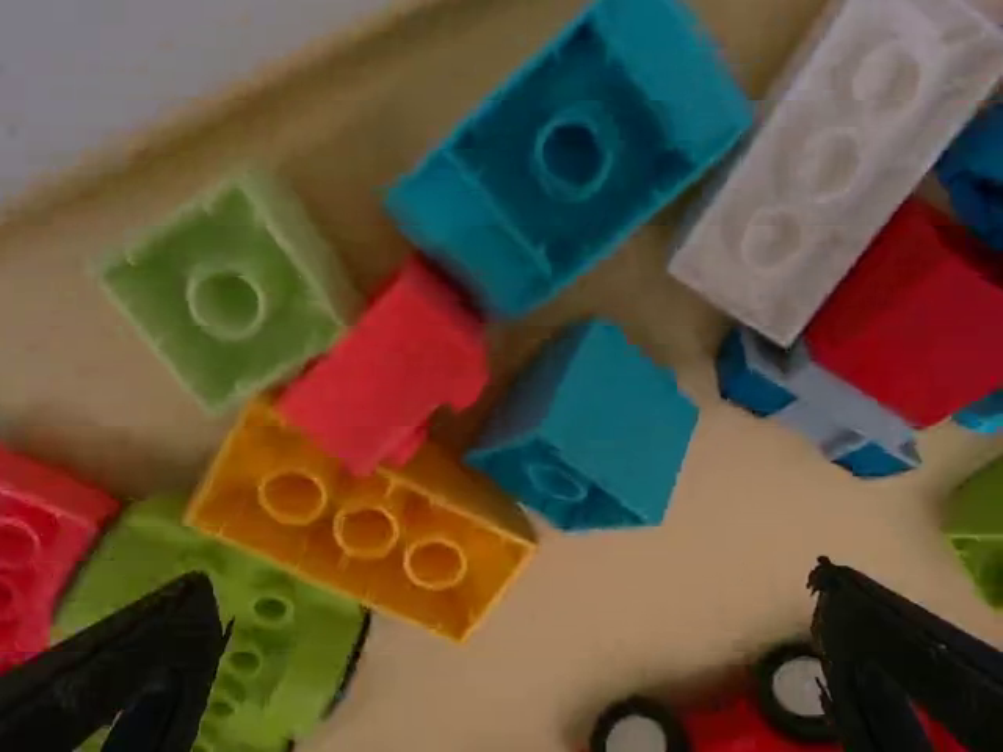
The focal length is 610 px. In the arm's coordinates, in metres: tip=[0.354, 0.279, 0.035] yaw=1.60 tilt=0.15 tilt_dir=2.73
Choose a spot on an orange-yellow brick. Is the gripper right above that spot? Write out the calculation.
Orange-yellow brick: at (367, 536)
Spot straight below the gripper: (505, 488)
Gap right in the image: about -0.029 m
Gap up in the image: about -0.008 m
Image right, in the arm's axes = (cos(yaw), sin(yaw)) = (cos(1.60), sin(1.60)) = (-0.029, 1.000)
Image up, in the arm's axes = (-sin(yaw), cos(yaw)) = (-1.000, -0.029)
Move = gap right * image right + gap up * image up = -0.029 * (-0.029, 1.000) + (-0.008) * (-1.000, -0.029) = (0.009, -0.029) m
New position = tip + move = (0.354, 0.279) + (0.009, -0.029) = (0.363, 0.250) m
Length of the move = sqrt(0.009^2 + (-0.029)^2) = 0.030 m
Lined up (within 0.02 m)? 0.030 >= 0.02, so no
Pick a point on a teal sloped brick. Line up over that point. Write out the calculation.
Teal sloped brick: at (588, 426)
Spot straight below the gripper: (505, 488)
Gap right in the image: about 0.015 m
Gap up in the image: about 0.019 m
Image right, in the arm's axes = (cos(yaw), sin(yaw)) = (cos(1.60), sin(1.60)) = (-0.029, 1.000)
Image up, in the arm's axes = (-sin(yaw), cos(yaw)) = (-1.000, -0.029)
Move = gap right * image right + gap up * image up = 0.015 * (-0.029, 1.000) + 0.019 * (-1.000, -0.029) = (-0.019, 0.014) m
New position = tip + move = (0.354, 0.279) + (-0.019, 0.014) = (0.335, 0.293) m
Length of the move = sqrt((-0.019)^2 + 0.014^2) = 0.024 m
Lined up already (within 0.02 m)? 0.024 >= 0.02, so no
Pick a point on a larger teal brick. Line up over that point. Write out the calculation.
Larger teal brick: at (569, 152)
Spot straight below the gripper: (505, 488)
Gap right in the image: about 0.011 m
Gap up in the image: about 0.067 m
Image right, in the arm's axes = (cos(yaw), sin(yaw)) = (cos(1.60), sin(1.60)) = (-0.029, 1.000)
Image up, in the arm's axes = (-sin(yaw), cos(yaw)) = (-1.000, -0.029)
Move = gap right * image right + gap up * image up = 0.011 * (-0.029, 1.000) + 0.067 * (-1.000, -0.029) = (-0.067, 0.009) m
New position = tip + move = (0.354, 0.279) + (-0.067, 0.009) = (0.287, 0.288) m
Length of the move = sqrt((-0.067)^2 + 0.009^2) = 0.068 m
Lined up already (within 0.02 m)? 0.068 >= 0.02, so no
